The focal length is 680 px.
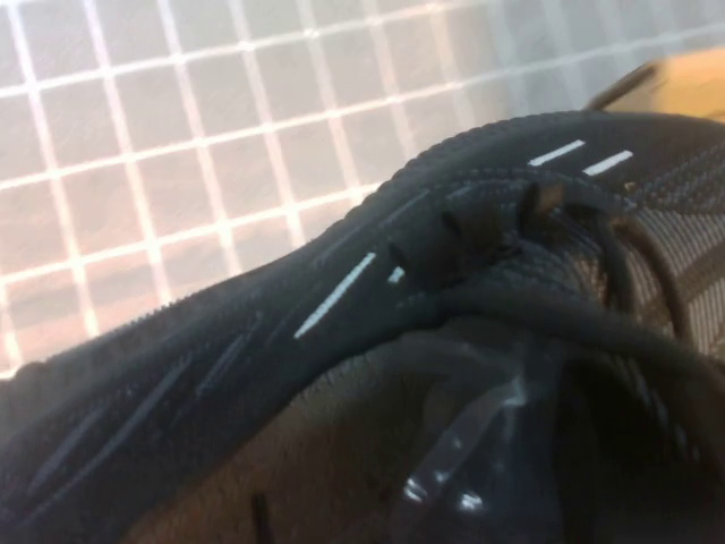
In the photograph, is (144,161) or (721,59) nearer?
(721,59)

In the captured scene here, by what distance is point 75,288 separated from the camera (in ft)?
1.19

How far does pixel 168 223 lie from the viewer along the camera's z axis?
1.234 feet

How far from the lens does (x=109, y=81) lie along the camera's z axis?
37.8 cm

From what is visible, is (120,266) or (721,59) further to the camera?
(120,266)

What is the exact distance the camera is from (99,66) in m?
0.38

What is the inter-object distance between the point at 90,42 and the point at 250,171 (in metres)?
0.11

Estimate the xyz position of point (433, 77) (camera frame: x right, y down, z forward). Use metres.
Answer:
(0.049, -0.123, 0.417)

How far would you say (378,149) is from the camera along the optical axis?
406 millimetres

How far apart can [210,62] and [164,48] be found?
2.6 cm

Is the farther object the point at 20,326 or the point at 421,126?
the point at 421,126

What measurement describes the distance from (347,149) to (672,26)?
0.24m

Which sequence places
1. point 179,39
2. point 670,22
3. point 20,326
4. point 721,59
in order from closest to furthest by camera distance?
1. point 721,59
2. point 20,326
3. point 179,39
4. point 670,22

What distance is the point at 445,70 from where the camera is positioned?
41.9 centimetres

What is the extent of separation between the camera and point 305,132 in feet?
1.30

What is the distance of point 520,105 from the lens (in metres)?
0.43

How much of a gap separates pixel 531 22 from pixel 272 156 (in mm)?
189

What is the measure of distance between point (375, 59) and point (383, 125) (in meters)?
0.04

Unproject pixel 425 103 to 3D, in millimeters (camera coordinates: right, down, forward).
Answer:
(44, -107, 415)

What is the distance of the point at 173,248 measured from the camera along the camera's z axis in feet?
1.23

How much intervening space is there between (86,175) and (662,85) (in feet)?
0.95

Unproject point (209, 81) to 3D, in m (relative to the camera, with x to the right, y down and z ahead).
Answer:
(-0.082, -0.113, 0.389)

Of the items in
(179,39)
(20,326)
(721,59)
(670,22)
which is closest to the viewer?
(721,59)
